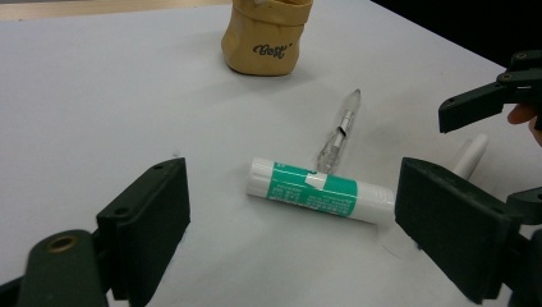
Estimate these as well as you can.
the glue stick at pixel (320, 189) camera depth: 178 mm
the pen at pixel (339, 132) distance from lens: 247 mm
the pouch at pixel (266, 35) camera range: 263 mm
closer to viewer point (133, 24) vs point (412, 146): point (412, 146)
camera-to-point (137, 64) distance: 273 mm
